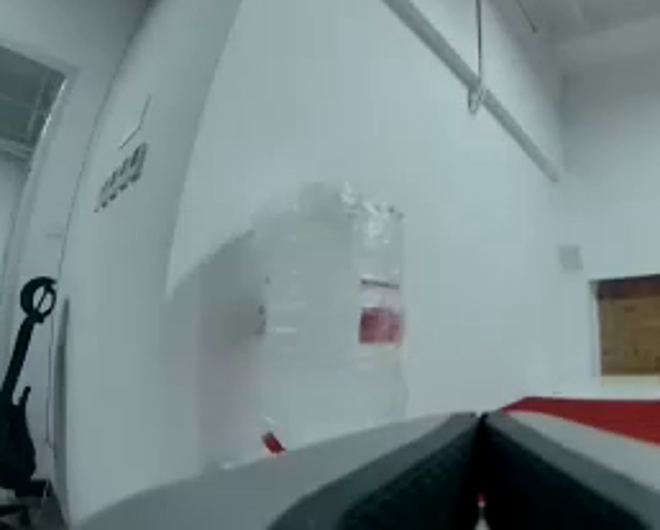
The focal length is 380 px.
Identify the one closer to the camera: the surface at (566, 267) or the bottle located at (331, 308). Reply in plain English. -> Should be the bottle located at (331, 308).
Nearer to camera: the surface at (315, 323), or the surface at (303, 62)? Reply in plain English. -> The surface at (315, 323) is nearer the lens.
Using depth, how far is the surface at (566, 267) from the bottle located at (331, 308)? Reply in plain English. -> 203.0 centimetres or so.
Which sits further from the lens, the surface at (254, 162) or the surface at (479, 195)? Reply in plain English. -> That would be the surface at (479, 195).
